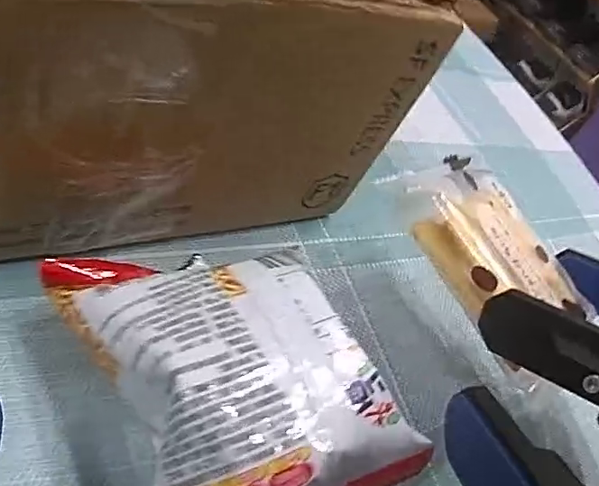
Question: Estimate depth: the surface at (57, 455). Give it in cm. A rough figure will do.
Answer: 14

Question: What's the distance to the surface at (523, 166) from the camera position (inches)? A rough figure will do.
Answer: 13

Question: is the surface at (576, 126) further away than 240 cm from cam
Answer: No.

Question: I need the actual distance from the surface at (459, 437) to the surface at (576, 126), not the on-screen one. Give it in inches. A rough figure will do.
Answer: 64

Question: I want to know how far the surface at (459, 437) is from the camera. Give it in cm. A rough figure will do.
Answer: 11

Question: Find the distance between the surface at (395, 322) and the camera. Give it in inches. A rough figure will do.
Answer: 8

